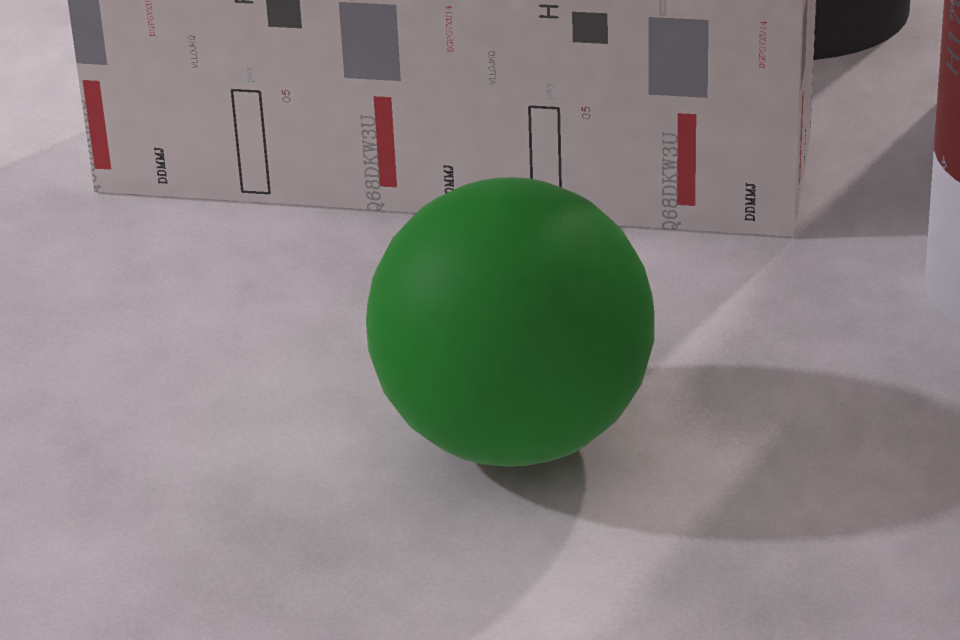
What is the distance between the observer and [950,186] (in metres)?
0.611

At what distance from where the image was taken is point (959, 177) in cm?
60.5

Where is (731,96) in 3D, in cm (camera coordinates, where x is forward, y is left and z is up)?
(64.4, -6.5, 5.8)

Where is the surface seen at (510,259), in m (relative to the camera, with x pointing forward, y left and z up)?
(0.542, -0.007, 0.013)

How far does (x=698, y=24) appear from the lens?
2.084 feet

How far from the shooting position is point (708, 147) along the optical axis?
654 millimetres

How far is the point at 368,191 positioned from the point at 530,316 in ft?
0.498

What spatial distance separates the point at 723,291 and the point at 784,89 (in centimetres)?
5.5

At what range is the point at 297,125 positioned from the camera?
0.674 m

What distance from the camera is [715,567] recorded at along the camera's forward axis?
0.547 metres

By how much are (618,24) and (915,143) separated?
0.114 m

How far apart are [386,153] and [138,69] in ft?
0.234

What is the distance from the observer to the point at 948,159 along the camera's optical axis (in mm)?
608

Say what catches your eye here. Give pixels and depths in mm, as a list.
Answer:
- ball (510,322): 539 mm

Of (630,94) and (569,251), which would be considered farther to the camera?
(630,94)

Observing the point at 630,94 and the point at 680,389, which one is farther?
the point at 630,94

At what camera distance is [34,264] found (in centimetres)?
66.8

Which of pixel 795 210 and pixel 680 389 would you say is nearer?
pixel 680 389
